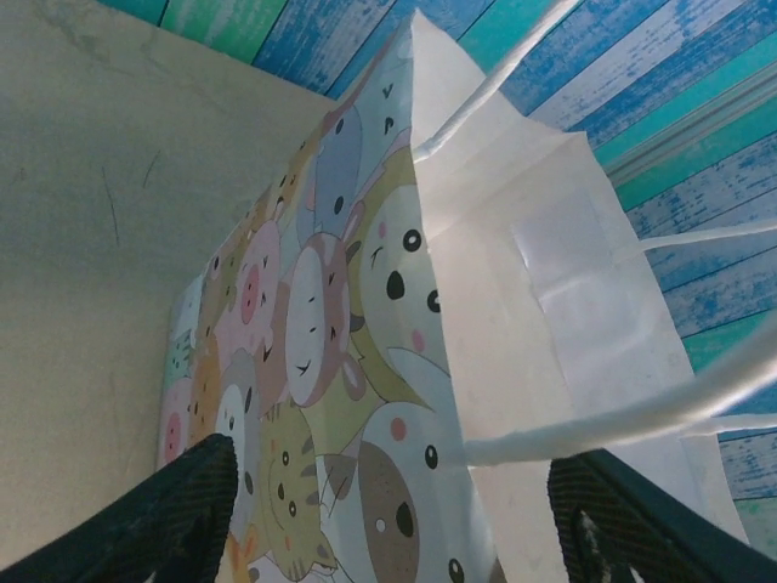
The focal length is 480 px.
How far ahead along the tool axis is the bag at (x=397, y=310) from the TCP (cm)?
2.5 centimeters along the approach axis.
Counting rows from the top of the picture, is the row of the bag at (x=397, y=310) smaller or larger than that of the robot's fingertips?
The row number is smaller for the bag at (x=397, y=310).
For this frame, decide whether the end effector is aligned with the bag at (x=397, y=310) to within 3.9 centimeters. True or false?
true
